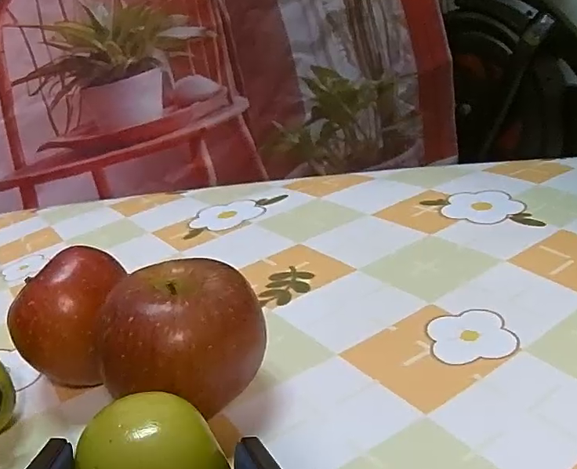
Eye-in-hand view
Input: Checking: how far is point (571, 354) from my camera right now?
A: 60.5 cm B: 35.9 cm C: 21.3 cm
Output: C
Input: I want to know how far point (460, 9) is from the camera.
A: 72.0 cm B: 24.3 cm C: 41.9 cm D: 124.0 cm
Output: D
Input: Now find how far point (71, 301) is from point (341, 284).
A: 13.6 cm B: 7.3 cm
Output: A
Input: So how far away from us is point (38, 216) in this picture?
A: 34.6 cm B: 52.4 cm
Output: B
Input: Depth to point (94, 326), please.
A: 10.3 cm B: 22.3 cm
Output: B
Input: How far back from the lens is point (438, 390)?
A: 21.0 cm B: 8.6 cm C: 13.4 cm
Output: A
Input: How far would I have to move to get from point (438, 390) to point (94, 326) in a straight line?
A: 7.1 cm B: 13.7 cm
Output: B
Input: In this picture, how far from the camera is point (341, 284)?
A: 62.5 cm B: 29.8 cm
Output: B
